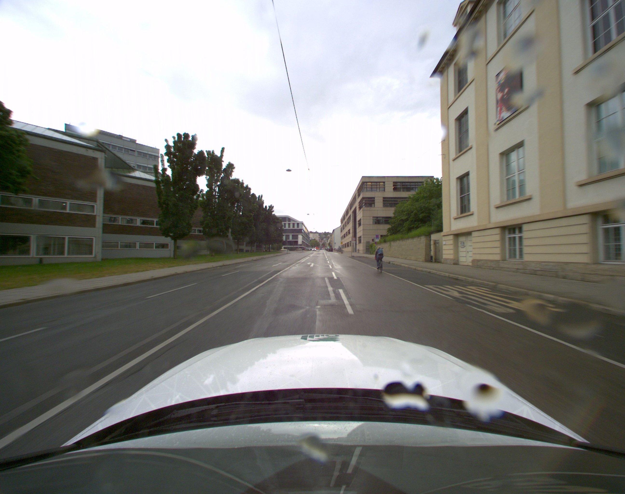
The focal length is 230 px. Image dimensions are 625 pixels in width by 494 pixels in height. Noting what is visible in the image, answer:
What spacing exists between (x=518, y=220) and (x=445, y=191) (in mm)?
8198

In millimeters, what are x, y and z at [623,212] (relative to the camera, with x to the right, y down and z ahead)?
(11477, -1235, 8756)

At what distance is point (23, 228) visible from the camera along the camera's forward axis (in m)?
17.6

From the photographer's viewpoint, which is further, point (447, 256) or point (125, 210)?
point (125, 210)

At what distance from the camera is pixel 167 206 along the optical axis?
79.9 ft

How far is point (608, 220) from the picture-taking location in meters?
8.93

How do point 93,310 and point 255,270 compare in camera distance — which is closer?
point 93,310

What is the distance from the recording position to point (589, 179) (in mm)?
9227

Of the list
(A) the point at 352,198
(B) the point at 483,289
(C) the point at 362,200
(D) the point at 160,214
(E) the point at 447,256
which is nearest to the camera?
(B) the point at 483,289

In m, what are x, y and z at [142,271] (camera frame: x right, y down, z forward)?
(-11.31, 1.63, 15.16)

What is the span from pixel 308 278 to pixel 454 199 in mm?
14566

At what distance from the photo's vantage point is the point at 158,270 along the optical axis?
15.8m

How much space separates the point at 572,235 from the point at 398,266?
36.8 ft

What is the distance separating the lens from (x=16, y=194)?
1456 cm

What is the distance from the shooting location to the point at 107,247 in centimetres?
2630

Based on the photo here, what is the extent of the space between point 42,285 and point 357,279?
43.0ft

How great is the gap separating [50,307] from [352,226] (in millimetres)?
69570

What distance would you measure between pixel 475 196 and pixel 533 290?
34.7ft

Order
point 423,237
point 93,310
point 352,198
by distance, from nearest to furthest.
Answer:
point 93,310 < point 423,237 < point 352,198

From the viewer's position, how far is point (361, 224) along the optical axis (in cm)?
6040

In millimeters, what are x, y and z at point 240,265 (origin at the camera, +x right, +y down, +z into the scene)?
(-7169, 1813, 21817)

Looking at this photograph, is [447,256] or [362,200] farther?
[362,200]

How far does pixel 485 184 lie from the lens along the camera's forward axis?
15170mm
